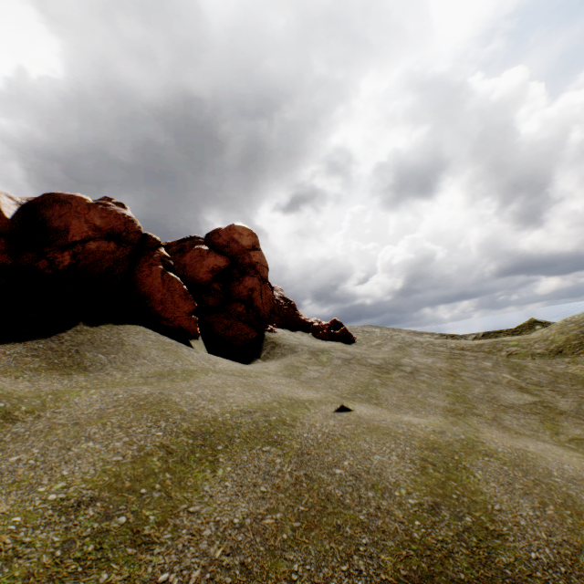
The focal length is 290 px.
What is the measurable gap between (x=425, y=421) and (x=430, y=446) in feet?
5.37

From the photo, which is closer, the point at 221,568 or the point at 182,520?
the point at 221,568

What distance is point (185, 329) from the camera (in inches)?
483

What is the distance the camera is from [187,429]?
4789 millimetres

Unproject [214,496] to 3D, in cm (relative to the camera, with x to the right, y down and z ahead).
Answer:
(-96, 255, 363)

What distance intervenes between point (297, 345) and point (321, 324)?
5698mm

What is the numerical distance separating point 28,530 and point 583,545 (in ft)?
22.0

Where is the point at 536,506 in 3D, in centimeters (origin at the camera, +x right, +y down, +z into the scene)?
(383, 337, 458)

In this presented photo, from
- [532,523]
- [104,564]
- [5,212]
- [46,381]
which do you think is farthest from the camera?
[5,212]

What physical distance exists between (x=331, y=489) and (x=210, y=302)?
15694mm

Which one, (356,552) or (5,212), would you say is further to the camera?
(5,212)

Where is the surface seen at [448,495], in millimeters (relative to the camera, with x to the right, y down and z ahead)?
(2422, 3142, 4520)

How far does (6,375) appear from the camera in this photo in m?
5.95

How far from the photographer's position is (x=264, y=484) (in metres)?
4.00

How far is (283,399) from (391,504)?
3505 millimetres

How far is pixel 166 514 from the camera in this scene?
325cm

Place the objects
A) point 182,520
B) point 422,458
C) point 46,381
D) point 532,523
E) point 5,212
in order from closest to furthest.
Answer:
point 182,520, point 532,523, point 422,458, point 46,381, point 5,212

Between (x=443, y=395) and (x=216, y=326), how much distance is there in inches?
463

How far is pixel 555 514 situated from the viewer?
4484 millimetres

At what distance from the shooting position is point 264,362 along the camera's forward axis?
1455 cm

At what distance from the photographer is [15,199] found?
1082 cm

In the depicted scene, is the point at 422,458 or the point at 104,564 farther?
the point at 422,458

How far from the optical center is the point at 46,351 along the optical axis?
273 inches
